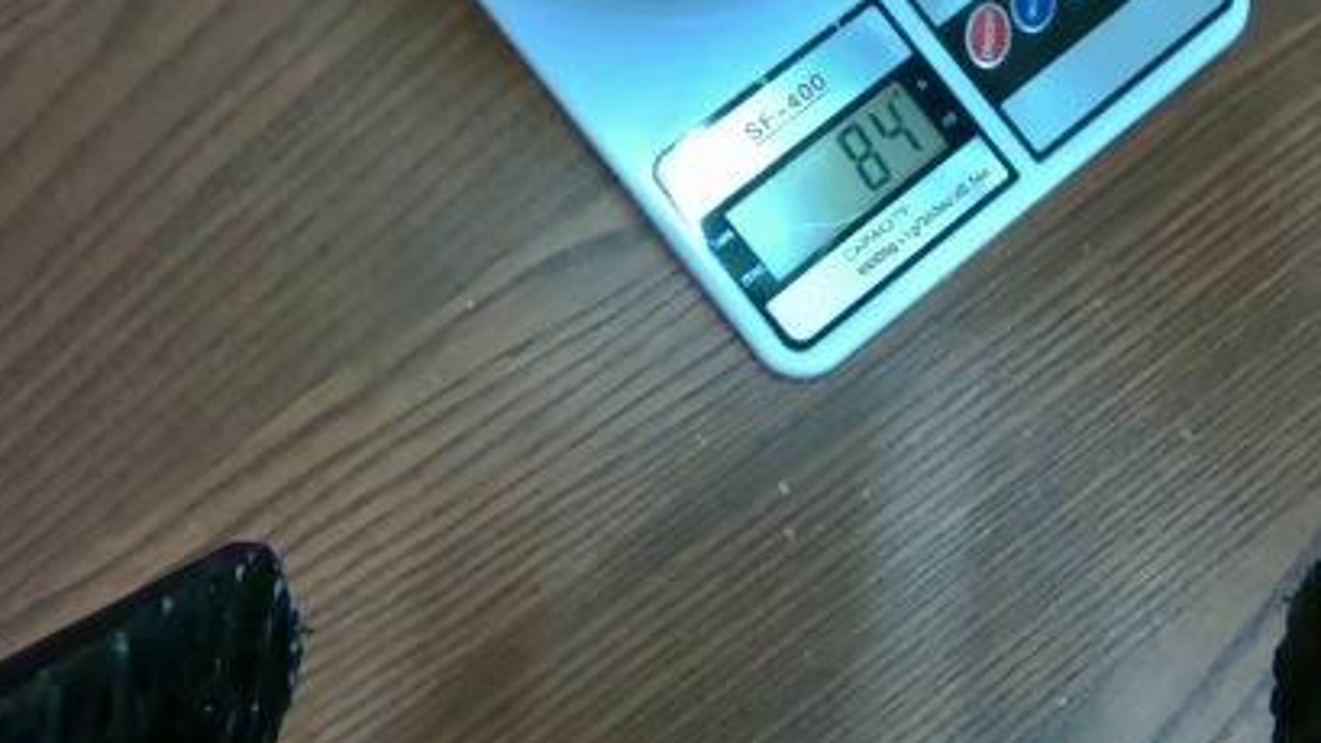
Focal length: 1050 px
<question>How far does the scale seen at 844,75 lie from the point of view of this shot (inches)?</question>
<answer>About 9.7 in.</answer>
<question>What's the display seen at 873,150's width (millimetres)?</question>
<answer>I'd put it at 20 mm.</answer>
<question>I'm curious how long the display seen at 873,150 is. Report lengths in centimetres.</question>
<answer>Around 5.1 cm, longest side.</answer>
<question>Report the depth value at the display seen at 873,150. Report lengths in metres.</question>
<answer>The display seen at 873,150 sits about 0.246 m away.</answer>
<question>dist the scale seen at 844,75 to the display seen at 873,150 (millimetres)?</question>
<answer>Around 19 mm.</answer>
